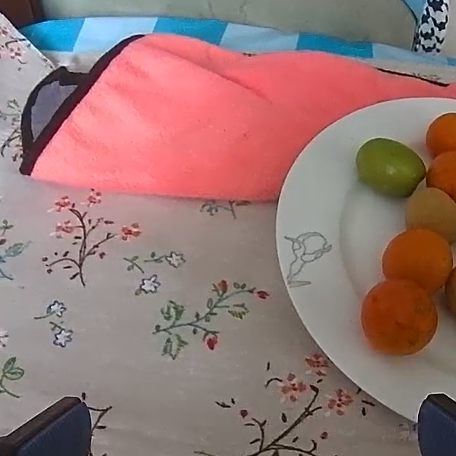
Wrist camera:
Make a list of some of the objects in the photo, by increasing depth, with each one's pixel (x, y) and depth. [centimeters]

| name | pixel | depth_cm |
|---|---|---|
| orange fruit | [398, 317] | 21.9 |
| orange fruit | [422, 257] | 23.8 |
| green fruit | [387, 166] | 27.2 |

